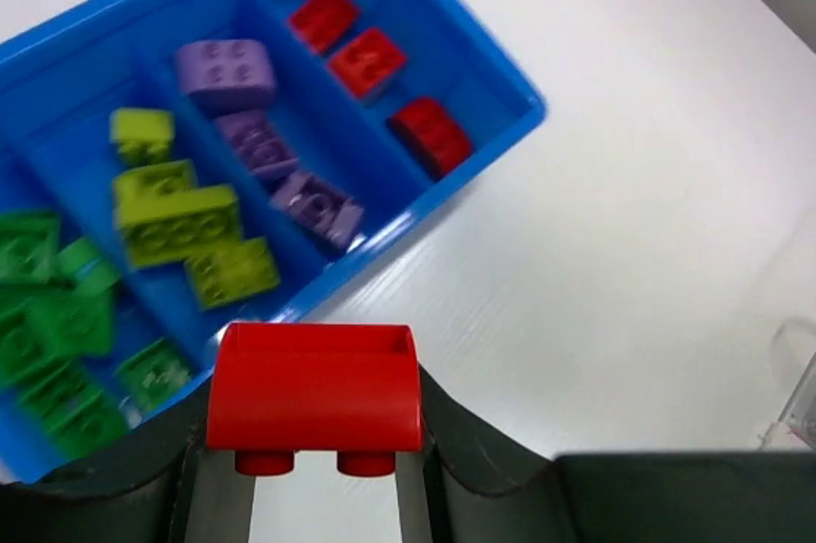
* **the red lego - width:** 1.4 inches
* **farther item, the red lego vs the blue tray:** The blue tray
